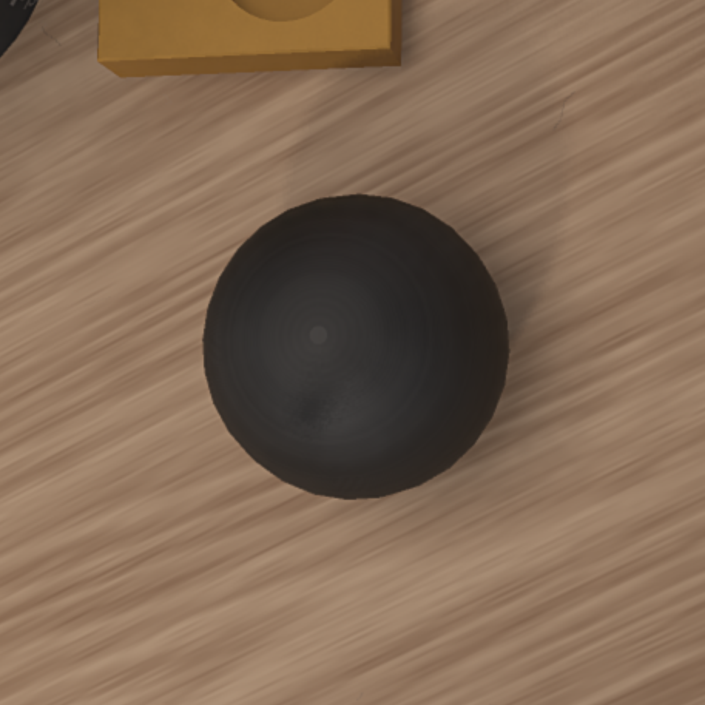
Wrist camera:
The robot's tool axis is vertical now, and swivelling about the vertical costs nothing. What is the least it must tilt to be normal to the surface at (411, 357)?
35 degrees
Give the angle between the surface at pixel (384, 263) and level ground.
36 degrees
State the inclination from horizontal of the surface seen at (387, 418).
37 degrees
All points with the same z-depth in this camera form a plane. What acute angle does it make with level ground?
14 degrees
